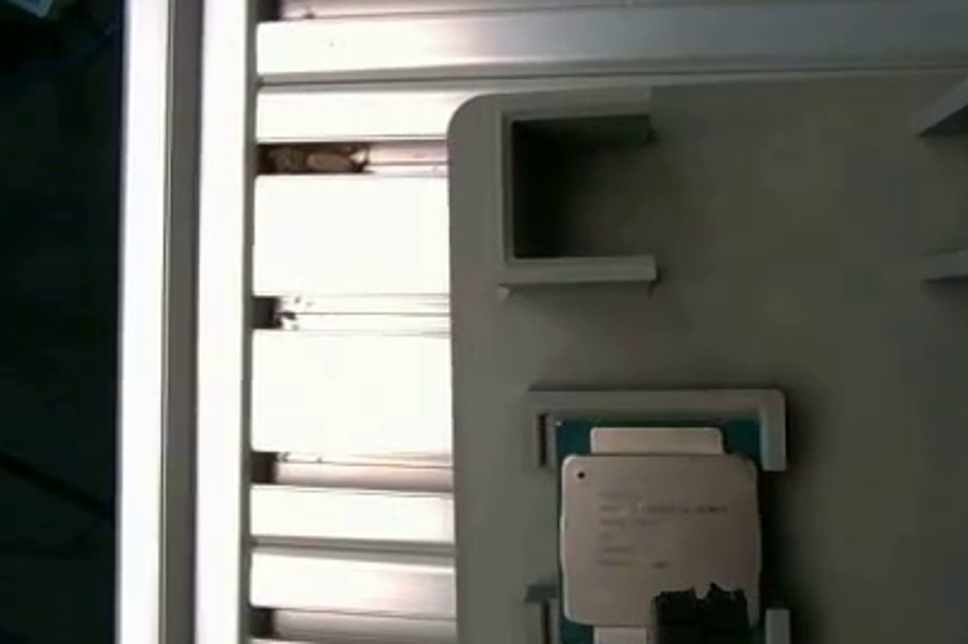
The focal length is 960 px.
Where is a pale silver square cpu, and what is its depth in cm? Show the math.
Pixel: (654, 527)
Edge pixels: (560, 540), (760, 540)
Apparent size = 760 - 560 = 200 px
Physical size ≈ 4.2 cm
Distance = focal length · physical size / apparent size = 960 · 4.2 / 200 = 20.2 cm
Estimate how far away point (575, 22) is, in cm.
23.3
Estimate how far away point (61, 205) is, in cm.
121.7
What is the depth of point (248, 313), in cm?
24.8
